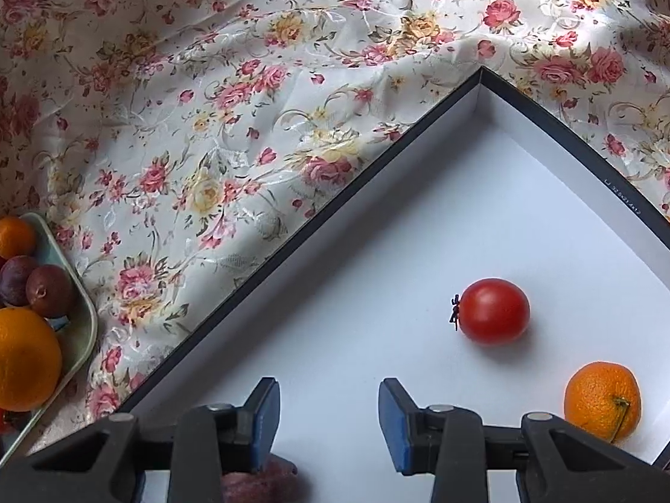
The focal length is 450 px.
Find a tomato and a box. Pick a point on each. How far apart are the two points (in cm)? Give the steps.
Tomato: pixel (493, 311), depth ~ 20.4 cm
Box: pixel (632, 191), depth ~ 19.3 cm
Difference across the image ~ 10.0 cm
Depth difference = 20.4 - 19.3 = 1.1 cm
Straight-line distance = sqrt(difference across the image**2 + depth difference**2) = sqrt(10.0**2 + 1.1**2) = 10.1 cm
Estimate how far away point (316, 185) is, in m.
0.25
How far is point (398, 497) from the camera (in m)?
0.21
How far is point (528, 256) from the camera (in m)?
0.23
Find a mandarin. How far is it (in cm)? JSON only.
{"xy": [602, 399], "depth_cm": 18.1}
